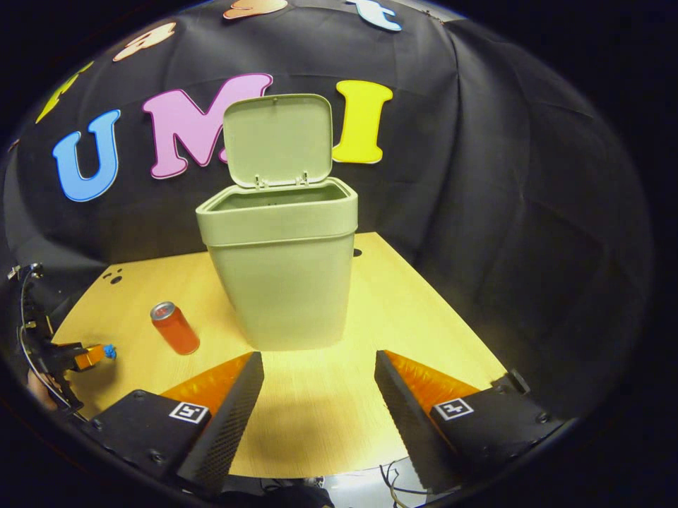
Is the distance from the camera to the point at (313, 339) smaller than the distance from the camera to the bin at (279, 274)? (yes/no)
no
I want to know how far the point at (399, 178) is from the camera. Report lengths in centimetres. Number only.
70.2
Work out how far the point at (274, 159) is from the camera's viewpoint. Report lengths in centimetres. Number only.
37.2
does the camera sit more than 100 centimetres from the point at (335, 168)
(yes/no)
no
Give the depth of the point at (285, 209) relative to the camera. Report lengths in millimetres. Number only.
233
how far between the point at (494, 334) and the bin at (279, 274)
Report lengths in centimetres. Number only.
80.5
